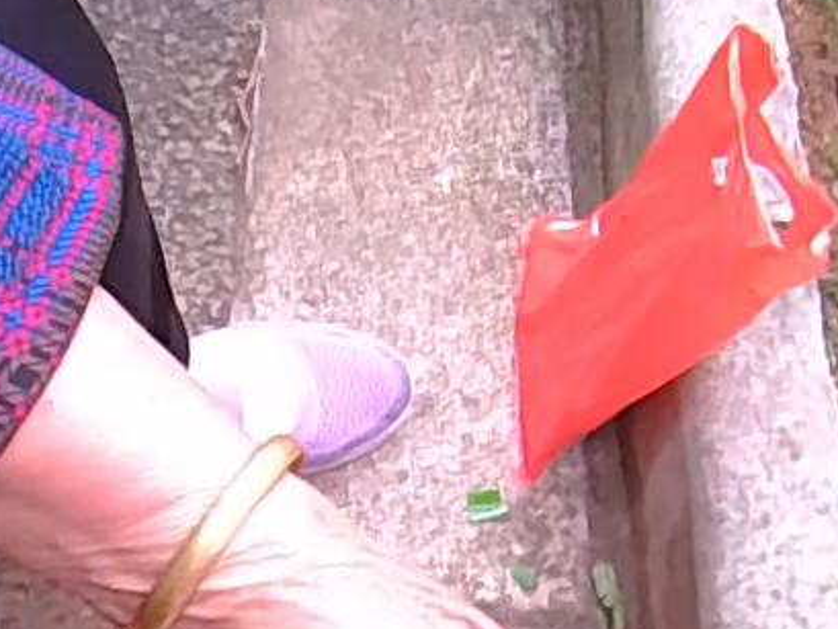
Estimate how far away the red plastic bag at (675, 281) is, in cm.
72.0
